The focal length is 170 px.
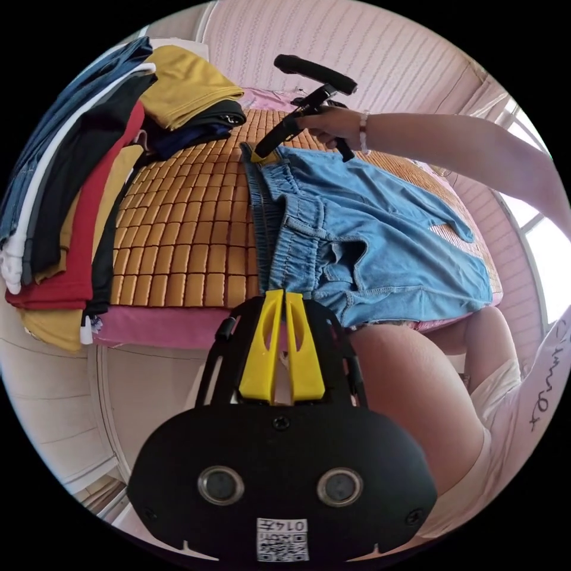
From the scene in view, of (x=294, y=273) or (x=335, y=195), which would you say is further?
(x=335, y=195)

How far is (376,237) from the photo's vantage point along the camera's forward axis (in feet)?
0.790

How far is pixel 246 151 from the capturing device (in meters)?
0.275

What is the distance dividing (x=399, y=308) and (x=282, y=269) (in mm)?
187

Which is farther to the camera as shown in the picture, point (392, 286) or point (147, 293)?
point (392, 286)

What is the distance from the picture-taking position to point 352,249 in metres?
0.219

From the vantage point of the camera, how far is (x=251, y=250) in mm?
214

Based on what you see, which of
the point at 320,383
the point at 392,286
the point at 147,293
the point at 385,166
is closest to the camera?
the point at 320,383

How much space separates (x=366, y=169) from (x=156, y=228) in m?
0.487

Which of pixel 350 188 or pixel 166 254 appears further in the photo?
pixel 350 188

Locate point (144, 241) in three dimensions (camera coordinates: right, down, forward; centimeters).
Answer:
(-20.6, -7.2, 18.2)

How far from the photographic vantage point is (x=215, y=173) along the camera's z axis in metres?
0.250

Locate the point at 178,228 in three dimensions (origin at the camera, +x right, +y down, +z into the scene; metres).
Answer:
(-0.156, -0.090, 0.200)

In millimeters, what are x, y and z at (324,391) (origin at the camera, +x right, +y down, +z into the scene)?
(15, 41, 61)

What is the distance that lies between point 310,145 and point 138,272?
0.512 m

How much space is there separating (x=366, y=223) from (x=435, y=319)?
9.86 inches

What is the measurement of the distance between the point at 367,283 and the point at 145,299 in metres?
0.289

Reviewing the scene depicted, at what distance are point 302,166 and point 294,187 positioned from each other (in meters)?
0.094

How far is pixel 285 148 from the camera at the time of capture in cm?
30.5

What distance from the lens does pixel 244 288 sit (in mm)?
195

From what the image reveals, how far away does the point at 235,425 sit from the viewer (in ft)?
0.145

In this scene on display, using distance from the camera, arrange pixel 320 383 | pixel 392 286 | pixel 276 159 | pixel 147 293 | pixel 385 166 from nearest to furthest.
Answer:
pixel 320 383, pixel 147 293, pixel 392 286, pixel 276 159, pixel 385 166

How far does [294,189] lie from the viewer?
241 millimetres
